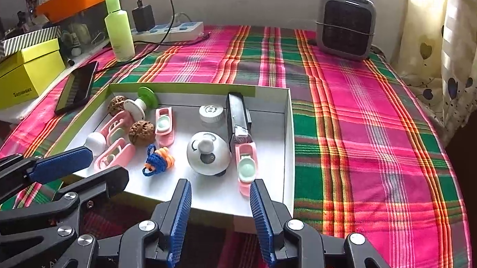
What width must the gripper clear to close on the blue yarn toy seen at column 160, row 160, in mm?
Maybe 25 millimetres.
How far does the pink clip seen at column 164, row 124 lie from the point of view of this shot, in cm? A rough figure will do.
Its depth is about 21 centimetres.
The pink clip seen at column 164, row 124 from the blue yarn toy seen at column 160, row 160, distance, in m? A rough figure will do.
roughly 0.04 metres
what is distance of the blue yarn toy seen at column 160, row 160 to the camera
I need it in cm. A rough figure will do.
18 centimetres or so.
